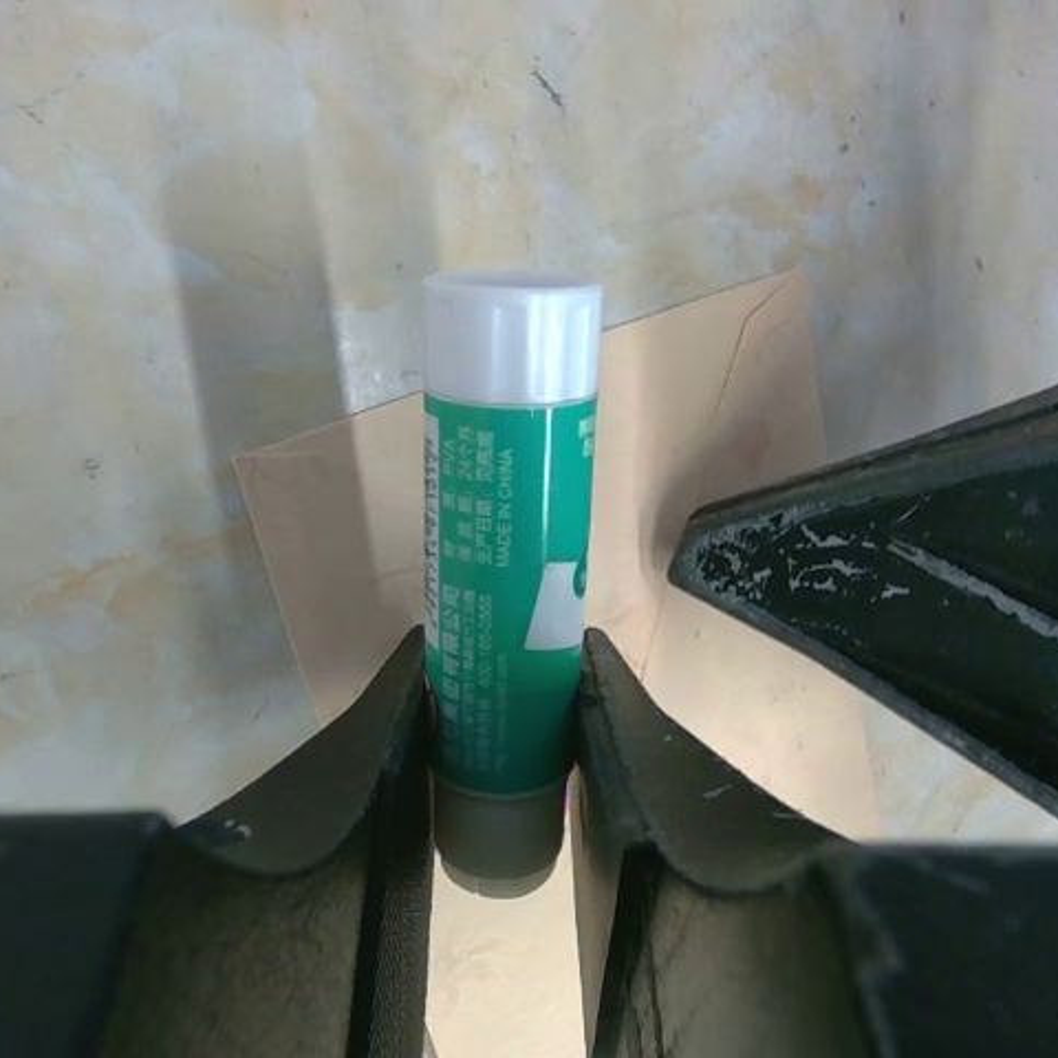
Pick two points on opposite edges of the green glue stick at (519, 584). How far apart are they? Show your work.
Real span ≈ 1.8 cm
Edge pixels: (426, 584), (585, 584)
Apparent span = 585 − 426 = 159 px
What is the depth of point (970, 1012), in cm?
3.1
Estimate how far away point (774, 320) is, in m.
0.179
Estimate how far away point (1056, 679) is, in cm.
14.3
